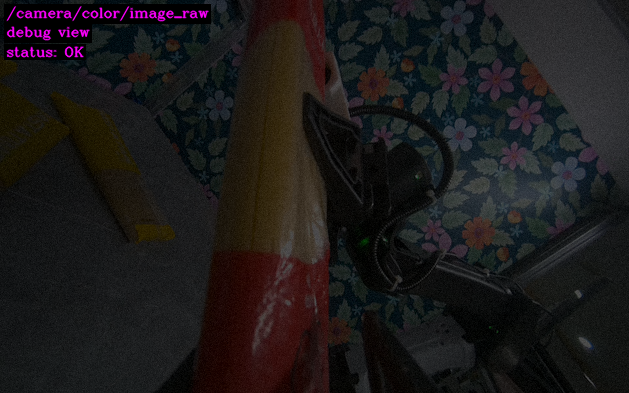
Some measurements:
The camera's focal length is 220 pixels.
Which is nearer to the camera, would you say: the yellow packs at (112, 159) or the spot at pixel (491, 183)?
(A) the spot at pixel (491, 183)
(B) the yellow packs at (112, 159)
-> (B) the yellow packs at (112, 159)
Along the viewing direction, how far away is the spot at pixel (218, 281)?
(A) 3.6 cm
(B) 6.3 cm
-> (B) 6.3 cm
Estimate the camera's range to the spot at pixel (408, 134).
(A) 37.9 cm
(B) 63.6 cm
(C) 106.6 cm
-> (B) 63.6 cm
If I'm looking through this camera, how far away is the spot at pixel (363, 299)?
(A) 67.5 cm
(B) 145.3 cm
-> (A) 67.5 cm
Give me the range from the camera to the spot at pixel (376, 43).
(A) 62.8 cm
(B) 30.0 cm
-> (A) 62.8 cm
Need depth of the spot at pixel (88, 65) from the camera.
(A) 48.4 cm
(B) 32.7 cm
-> (A) 48.4 cm
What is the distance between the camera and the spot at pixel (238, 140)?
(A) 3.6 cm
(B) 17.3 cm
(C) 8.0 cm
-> (C) 8.0 cm
